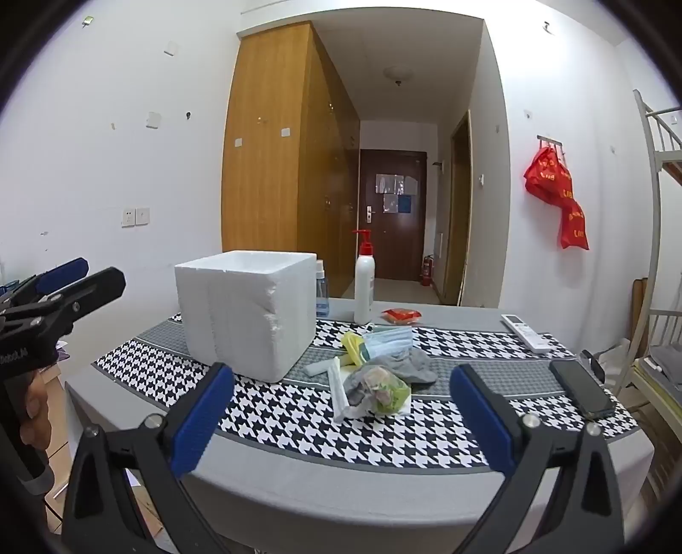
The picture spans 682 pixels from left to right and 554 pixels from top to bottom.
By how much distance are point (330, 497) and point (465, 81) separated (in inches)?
111.30

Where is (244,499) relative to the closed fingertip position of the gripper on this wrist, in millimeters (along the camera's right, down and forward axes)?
(-90, 156, 40)

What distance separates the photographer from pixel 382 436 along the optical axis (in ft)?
0.84

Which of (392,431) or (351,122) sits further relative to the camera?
(351,122)

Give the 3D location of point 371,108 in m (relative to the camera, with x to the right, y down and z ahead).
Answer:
(0.418, -2.556, 3.009)

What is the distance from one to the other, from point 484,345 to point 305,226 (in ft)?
4.91

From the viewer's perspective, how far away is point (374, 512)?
0.16 m

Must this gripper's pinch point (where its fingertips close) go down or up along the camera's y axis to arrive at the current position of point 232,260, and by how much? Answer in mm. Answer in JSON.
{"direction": "up", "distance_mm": 93}

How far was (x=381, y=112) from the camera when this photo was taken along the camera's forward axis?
314.4 centimetres

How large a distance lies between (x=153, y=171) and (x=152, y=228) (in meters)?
0.30

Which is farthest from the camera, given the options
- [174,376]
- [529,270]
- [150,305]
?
[529,270]

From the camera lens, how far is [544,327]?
129.8cm

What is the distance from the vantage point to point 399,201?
12.343 feet

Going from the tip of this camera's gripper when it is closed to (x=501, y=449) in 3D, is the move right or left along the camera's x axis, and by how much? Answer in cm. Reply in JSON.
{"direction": "right", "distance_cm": 4.9}

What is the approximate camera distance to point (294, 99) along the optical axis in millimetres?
1354

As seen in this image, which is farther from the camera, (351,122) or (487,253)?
(351,122)

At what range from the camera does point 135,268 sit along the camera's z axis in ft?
3.27

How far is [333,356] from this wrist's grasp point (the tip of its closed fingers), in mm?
312

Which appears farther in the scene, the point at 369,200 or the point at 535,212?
the point at 369,200

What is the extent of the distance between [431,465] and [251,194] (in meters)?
1.74

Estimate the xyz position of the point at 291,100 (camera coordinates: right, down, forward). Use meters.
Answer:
(-0.324, -1.241, 1.358)

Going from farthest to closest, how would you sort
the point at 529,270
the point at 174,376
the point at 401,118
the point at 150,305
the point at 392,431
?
the point at 401,118
the point at 529,270
the point at 150,305
the point at 174,376
the point at 392,431

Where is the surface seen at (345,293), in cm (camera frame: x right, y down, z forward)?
(5.3, 4.3, 329.7)

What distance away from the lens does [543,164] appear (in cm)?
99.7

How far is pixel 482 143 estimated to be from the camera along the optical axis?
5.020ft

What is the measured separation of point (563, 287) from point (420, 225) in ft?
9.08

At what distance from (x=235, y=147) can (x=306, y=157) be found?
0.51m
